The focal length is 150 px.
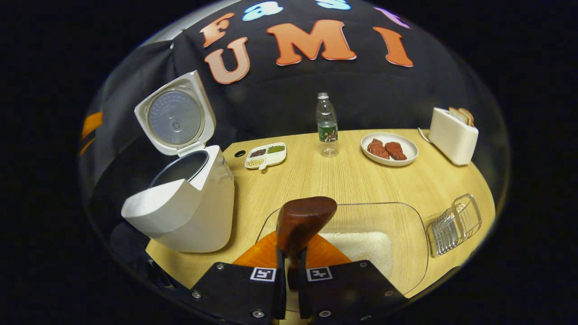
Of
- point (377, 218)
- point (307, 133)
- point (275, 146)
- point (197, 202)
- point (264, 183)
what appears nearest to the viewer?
point (197, 202)

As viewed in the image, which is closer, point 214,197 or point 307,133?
point 214,197

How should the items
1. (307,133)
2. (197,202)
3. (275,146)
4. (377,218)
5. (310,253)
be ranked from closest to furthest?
(310,253) < (197,202) < (377,218) < (275,146) < (307,133)

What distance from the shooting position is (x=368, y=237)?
18.7 centimetres

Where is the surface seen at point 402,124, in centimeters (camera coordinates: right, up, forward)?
(55.9, 23.1, 53.5)

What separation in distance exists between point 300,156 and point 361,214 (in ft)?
1.016

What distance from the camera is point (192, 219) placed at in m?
0.162

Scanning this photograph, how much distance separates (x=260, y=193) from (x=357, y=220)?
256 mm

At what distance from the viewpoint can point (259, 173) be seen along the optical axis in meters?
0.471

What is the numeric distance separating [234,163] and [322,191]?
0.403 metres

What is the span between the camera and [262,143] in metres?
0.699

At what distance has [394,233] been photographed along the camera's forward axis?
185 mm

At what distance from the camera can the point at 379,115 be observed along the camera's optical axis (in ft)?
1.805

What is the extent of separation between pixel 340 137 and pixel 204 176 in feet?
1.702

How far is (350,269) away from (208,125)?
0.402 meters

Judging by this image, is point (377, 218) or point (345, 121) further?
point (345, 121)

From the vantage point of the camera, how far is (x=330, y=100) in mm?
575

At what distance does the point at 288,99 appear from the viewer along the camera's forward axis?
62.0 cm

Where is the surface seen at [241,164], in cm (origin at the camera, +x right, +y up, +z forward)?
(-19.4, 0.6, 55.7)

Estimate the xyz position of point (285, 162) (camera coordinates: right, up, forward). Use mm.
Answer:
(-16, 12, 492)

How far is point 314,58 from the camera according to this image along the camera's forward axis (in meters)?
0.448

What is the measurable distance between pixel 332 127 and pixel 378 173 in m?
0.196

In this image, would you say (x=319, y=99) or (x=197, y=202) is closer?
(x=197, y=202)
